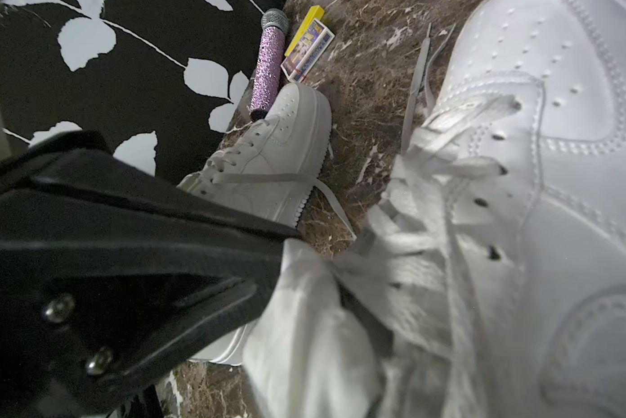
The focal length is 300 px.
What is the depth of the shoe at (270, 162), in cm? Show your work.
Physical size: about 8.8 cm
Opposite edges: (244, 133), (306, 201)
Size in pixels = sqrt((306 - 244)^2 + (201 - 133)^2) = 92 px
Depth = focal length * physical size / size in pixels = 300 * 8.8 / 92 = 28.7 cm
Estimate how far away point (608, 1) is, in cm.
10.3
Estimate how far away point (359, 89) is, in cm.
34.1
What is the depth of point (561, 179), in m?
0.083
